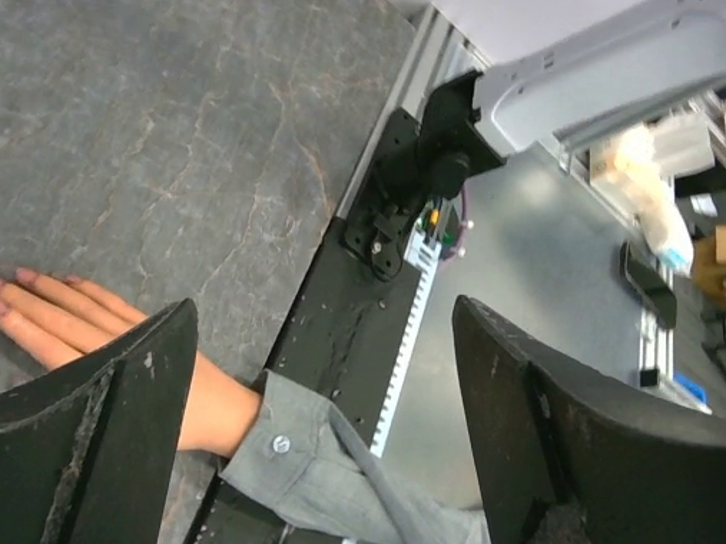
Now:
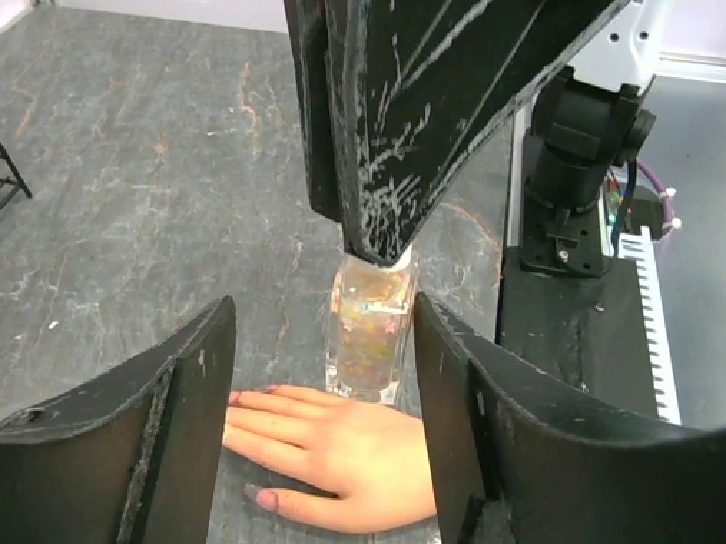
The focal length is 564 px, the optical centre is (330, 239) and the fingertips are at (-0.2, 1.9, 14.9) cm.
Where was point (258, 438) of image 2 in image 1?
[47, 336]
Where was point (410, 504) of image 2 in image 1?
[198, 434]
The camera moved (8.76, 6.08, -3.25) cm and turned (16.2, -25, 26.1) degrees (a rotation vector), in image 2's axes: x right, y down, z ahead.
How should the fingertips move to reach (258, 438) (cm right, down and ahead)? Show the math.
Match in image 1: (47, 336)
Lens distortion: small
Without the rotation = (47, 336) rotated by (-16.2, 25, -26.1) degrees = (399, 558)
Parallax in x = 399 − 258 = 141 px
Pixels from centre = 399 − 330 = 69 px
Depth = (focal length × move right − pixels from centre × move ahead) ÷ parallax = (564 × 8.76 − 69 × (-3.25)) ÷ 141 = (4940.64 − (-224.25)) ÷ 141 = 5164.89 ÷ 141 = 36.6 cm
Right of the camera = (x − centre x) × depth ÷ focal length = (258 − 330) × 36.6 ÷ 564 = -4.7 cm
Down from the camera = (y − centre y) × depth ÷ focal length = (438 − 239) × 36.6 ÷ 564 = 12.9 cm
Offset = (right, down, depth) − fingertips = (-4.7, 12.9, 36.6) − (-0.2, 1.9, 14.9) = (-4.5, 11.0, 21.7) cm
Between the fingers? no
